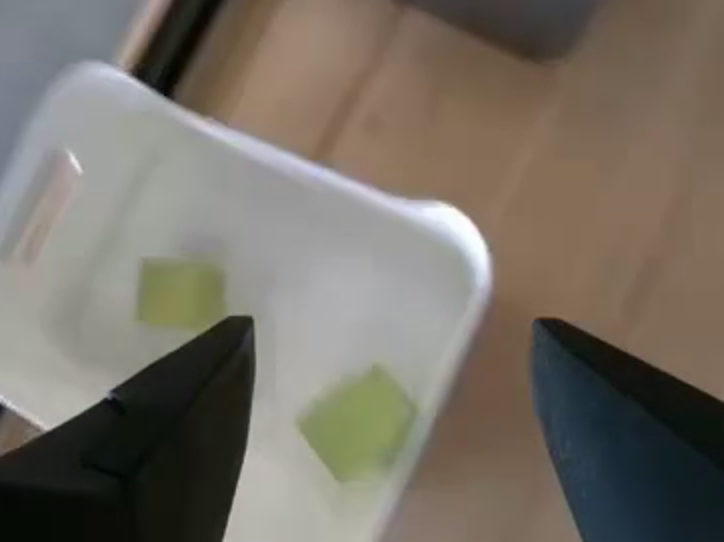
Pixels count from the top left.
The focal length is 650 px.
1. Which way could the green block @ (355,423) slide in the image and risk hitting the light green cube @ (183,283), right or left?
Left
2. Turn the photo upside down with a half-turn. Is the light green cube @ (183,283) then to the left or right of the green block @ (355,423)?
Right
